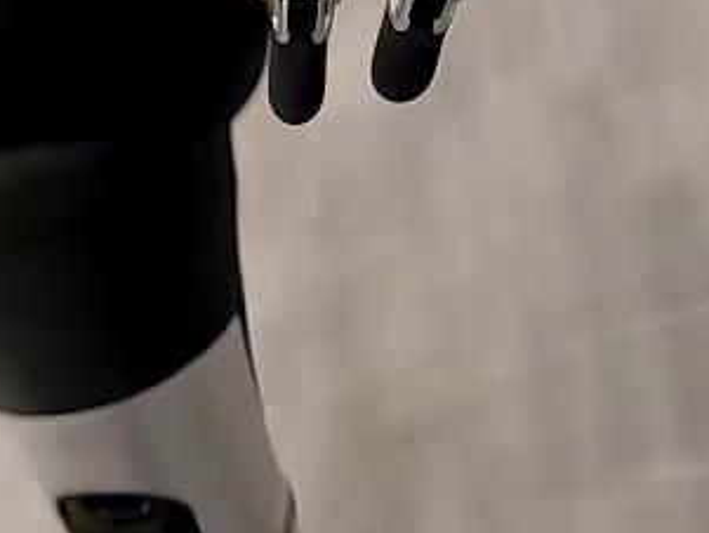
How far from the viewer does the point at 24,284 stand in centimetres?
12.2

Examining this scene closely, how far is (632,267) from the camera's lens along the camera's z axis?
95.6 centimetres

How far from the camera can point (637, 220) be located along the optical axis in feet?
3.19

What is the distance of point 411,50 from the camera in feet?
0.57

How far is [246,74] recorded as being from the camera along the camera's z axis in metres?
0.12

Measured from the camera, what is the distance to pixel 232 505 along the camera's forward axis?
0.20 m

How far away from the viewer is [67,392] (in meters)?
0.15

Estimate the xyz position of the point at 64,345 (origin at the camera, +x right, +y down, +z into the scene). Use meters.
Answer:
(-0.056, 0.015, 0.138)

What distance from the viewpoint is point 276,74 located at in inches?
6.66

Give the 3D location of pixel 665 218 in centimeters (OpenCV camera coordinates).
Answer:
(35.3, -5.5, 94.8)

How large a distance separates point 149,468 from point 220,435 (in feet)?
0.06

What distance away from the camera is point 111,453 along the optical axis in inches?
6.65

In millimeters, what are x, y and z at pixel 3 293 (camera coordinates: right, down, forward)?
(-61, 5, 123)

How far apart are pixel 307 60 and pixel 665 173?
88.3cm
